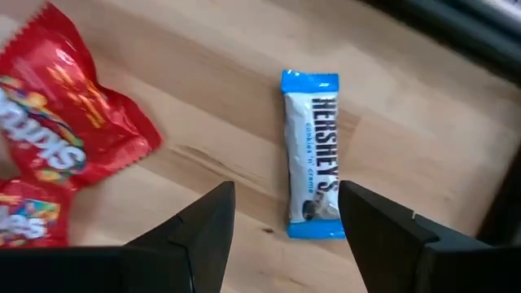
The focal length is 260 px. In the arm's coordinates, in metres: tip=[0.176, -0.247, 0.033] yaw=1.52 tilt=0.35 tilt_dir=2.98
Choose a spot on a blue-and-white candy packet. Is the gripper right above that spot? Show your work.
Blue-and-white candy packet: pixel (313, 153)
Going straight down, the gripper lands at: (280, 176)
Offset right in the image ≈ 0.017 m
Offset up in the image ≈ 0.014 m
Image right, in the arm's axes = (cos(yaw), sin(yaw)) = (cos(1.52), sin(1.52)) = (0.051, 0.999)
Image up, in the arm's axes = (-sin(yaw), cos(yaw)) = (-0.999, 0.051)
Move = offset right × image right + offset up × image up = 0.017 × (0.051, 0.999) + 0.014 × (-0.999, 0.051) = (-0.013, 0.018) m
Target = tip + move = (0.176, -0.247) + (-0.013, 0.018) = (0.163, -0.229) m
Length of the move = √((-0.013)² + 0.018²) = 0.022 m
Lined up (within 0.02 m)? 0.022 ≥ 0.02, so no
